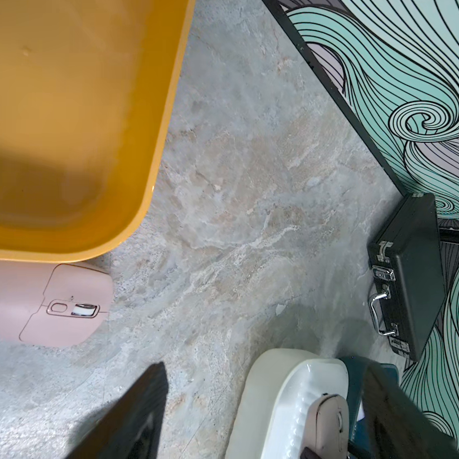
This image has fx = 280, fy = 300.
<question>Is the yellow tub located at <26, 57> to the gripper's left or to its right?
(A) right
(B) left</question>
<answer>(B) left</answer>
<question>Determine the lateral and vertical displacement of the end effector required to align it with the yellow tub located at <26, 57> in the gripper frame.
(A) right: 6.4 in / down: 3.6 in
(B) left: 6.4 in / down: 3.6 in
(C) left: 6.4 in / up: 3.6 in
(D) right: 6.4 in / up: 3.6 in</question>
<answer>(C) left: 6.4 in / up: 3.6 in</answer>
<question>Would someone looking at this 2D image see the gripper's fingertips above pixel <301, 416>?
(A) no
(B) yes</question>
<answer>(B) yes</answer>
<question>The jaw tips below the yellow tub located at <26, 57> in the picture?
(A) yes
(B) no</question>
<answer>(A) yes</answer>
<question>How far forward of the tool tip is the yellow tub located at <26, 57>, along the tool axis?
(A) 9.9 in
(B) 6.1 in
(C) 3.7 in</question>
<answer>(B) 6.1 in</answer>
